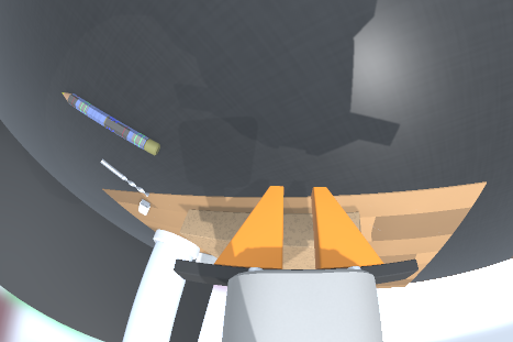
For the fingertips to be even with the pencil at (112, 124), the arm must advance 1.5 inches.
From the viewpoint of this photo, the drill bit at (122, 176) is 8.3 inches away.
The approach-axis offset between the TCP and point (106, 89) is 1.7 inches.
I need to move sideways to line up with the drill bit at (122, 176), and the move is 7.3 inches to the left.
